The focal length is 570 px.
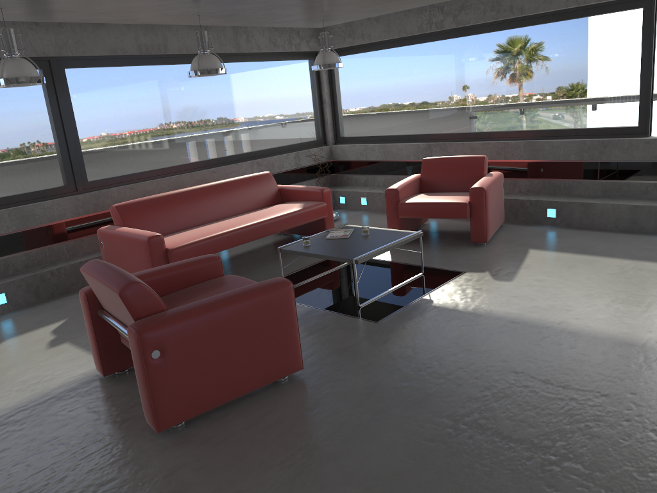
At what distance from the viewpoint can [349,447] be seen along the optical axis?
296 centimetres

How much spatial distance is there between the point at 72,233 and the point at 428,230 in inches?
166

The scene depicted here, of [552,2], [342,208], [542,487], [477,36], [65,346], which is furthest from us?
[342,208]

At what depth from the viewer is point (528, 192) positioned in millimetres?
7345

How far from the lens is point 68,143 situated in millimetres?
6347

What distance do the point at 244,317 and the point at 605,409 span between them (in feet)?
6.80

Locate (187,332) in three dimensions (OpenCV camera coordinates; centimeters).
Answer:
(-79, 48, 319)

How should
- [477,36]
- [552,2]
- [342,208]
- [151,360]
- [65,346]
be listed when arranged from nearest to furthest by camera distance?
[151,360] → [65,346] → [552,2] → [477,36] → [342,208]

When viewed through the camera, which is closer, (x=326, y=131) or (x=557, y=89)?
(x=557, y=89)

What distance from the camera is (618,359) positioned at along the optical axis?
356 centimetres

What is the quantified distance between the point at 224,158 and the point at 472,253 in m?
3.78

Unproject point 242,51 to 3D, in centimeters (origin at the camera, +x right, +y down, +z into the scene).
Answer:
(-119, -270, 790)

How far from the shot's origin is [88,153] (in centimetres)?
659

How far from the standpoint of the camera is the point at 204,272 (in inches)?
170

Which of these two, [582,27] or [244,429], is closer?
[244,429]

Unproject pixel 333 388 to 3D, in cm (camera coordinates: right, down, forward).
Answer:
(3, 89, 357)

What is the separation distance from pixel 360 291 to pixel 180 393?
2.36 meters

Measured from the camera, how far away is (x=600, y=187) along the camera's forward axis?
6.74 metres

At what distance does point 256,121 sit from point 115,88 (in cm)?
219

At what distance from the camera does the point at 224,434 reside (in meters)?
3.19

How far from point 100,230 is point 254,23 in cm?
288

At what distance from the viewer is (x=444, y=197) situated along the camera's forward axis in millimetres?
6494

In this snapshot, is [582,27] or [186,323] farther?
[582,27]
